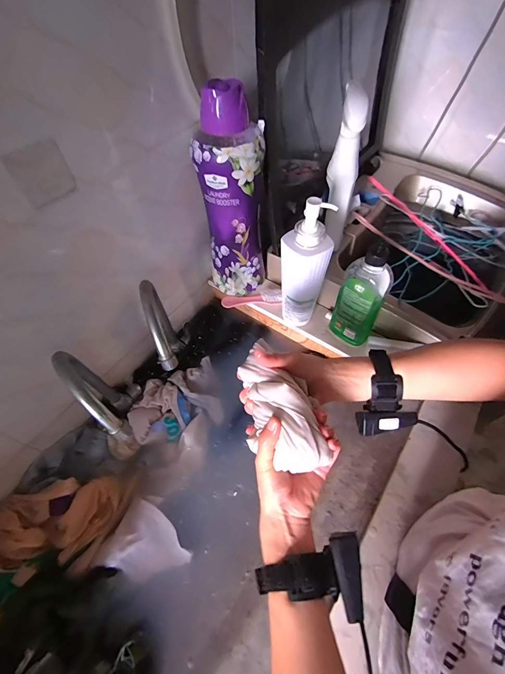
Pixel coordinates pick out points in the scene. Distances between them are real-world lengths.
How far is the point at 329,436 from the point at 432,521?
177 millimetres

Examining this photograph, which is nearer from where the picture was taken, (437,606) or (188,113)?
(437,606)

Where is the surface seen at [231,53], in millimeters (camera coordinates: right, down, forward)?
(-32, -433, 472)

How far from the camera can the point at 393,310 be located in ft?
1.857

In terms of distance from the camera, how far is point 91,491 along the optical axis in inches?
19.43

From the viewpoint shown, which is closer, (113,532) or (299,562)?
(299,562)

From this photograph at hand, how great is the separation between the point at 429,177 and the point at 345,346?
1.977ft

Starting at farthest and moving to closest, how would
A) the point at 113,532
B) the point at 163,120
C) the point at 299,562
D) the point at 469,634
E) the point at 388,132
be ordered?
the point at 388,132 → the point at 113,532 → the point at 163,120 → the point at 299,562 → the point at 469,634

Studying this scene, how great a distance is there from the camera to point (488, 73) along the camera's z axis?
0.769 metres

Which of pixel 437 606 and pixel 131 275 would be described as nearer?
pixel 437 606

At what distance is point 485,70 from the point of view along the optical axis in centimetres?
76.7

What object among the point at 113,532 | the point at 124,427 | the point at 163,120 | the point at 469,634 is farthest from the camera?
the point at 113,532

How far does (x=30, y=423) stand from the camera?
0.481 m

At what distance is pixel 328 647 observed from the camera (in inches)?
10.62

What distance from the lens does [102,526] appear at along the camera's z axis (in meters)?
0.487

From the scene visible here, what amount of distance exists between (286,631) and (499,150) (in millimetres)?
1164

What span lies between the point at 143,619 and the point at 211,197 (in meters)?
0.625

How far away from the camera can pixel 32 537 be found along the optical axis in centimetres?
47.7

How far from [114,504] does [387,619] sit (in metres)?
0.410

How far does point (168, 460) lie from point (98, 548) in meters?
0.156

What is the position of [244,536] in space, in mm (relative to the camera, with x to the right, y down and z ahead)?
(-12, 305, 472)

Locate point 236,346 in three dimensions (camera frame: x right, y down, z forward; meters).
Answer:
(-0.037, 0.021, 0.696)

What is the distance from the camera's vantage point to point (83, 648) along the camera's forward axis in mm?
400
